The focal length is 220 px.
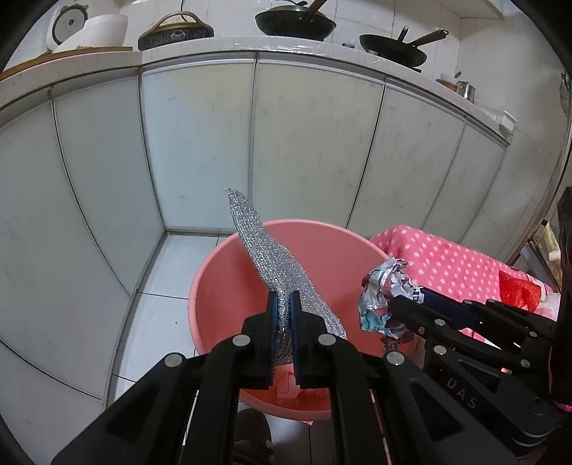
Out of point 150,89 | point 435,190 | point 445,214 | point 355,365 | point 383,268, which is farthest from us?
point 445,214

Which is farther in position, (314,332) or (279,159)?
(279,159)

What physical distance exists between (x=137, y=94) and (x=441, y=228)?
1391 mm

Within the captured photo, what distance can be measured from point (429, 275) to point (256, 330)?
0.765 ft

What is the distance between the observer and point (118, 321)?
50.2 cm

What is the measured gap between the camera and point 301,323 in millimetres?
91

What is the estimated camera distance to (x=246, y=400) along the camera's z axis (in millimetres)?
121

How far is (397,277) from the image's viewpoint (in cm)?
15.1

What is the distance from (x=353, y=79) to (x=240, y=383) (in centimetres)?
72.1

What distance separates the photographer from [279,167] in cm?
70.4

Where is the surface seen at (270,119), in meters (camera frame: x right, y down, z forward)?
(-0.042, -0.371, 0.591)

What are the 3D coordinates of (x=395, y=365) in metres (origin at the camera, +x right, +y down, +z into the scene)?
(0.038, 0.042, 0.060)

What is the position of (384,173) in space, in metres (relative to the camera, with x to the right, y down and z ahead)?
(0.368, -0.253, 0.719)

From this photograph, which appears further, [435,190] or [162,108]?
[435,190]

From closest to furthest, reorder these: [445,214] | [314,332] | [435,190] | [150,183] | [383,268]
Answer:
1. [314,332]
2. [383,268]
3. [150,183]
4. [435,190]
5. [445,214]

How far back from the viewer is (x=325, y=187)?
2.499ft

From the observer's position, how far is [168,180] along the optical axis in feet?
2.320

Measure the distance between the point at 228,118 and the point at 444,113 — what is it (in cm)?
75.1

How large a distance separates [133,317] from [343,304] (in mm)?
687

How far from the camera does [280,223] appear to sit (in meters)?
0.267

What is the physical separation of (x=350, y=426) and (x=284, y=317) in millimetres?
83

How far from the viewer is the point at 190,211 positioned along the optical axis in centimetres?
80.9

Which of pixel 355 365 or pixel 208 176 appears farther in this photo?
pixel 208 176
